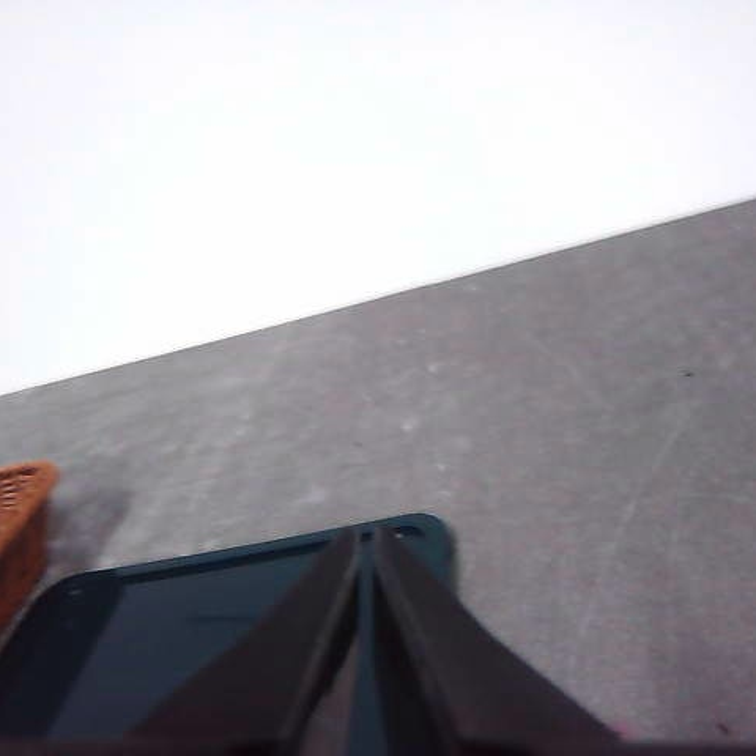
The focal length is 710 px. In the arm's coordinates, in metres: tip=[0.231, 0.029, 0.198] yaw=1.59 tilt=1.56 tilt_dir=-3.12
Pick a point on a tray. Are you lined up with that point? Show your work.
Tray: pixel (163, 638)
Where the gripper would land if lowered straight down: below the image
Gap right in the image ≈ -0.174 m
Gap up in the image ≈ 0.205 m
Image right, in the arm's axes = (cos(yaw), sin(yaw)) = (cos(1.59), sin(1.59)) = (-0.019, 1.000)
Image up, in the arm's axes = (-sin(yaw), cos(yaw)) = (-1.000, -0.019)
Move = gap right × image right + gap up × image up = -0.174 × (-0.019, 1.000) + 0.205 × (-1.000, -0.019) = (-0.202, -0.178) m
Goal = tip + move = (0.231, 0.029) + (-0.202, -0.178) = (0.029, -0.149) m
Length of the move = √((-0.202)² + (-0.178)²) = 0.269 m
Lined up (within 0.02 m)? 0.269 ≥ 0.02, so no
